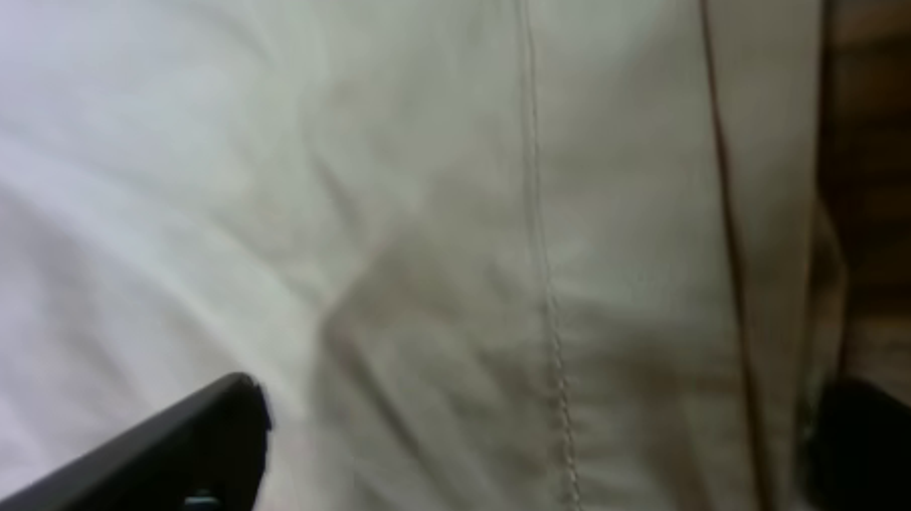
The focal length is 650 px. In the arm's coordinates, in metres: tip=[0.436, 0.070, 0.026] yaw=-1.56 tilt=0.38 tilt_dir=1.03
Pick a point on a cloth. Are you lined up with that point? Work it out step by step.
Cloth: pixel (320, 131)
Spot straight below the gripper: (591, 323)
Offset right in the image ≈ -0.064 m
Offset up in the image ≈ 0.032 m
Image right, in the arm's axes = (cos(yaw), sin(yaw)) = (cos(-1.56), sin(-1.56)) = (0.011, -1.000)
Image up, in the arm's axes = (-sin(yaw), cos(yaw)) = (1.000, 0.011)
Move = offset right × image right + offset up × image up = -0.064 × (0.011, -1.000) + 0.032 × (1.000, 0.011) = (0.031, 0.064) m
Target = tip + move = (0.436, 0.070) + (0.031, 0.064) = (0.467, 0.134) m
Distance to move = √(0.031² + 0.064²) = 0.071 m
Lined up (within 0.02 m)? 0.071 ≥ 0.02, so no
